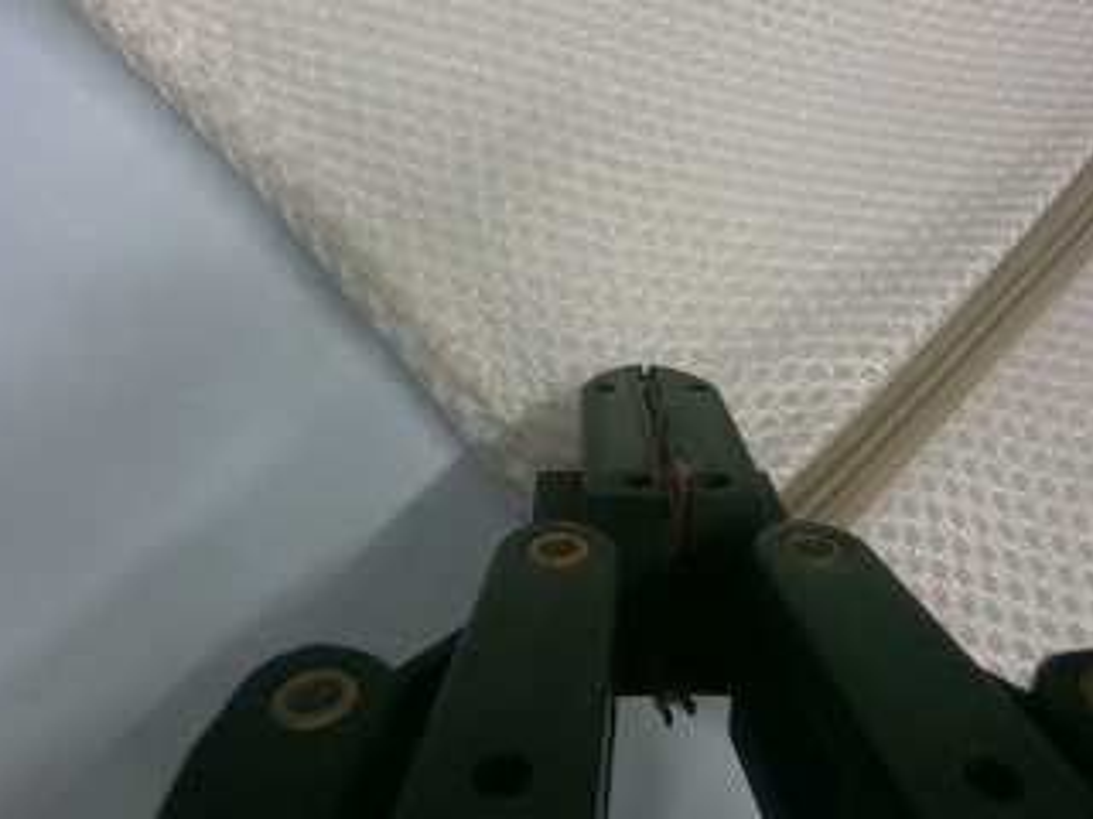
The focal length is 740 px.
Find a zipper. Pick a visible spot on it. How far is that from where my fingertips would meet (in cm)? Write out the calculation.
Where the fingertips would meet: pixel (637, 459), depth: about 11.4 cm
Zipper: pixel (1046, 220), depth: about 14.0 cm
Forward = object depth - fingertip depth = 14.0 - 11.4 = 2.6 cm
Right of the fingertips: about 8.1 cm
Down from the fingertips: about -4.4 cm
Total distance = sqrt(forward^2 + right^2 + down^2) = sqrt(2.6^2 + 8.1^2 + (-4.4)^2) = 9.6 cm
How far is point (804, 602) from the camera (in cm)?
6.2
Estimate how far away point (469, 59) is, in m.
0.12
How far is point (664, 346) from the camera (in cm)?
11.7
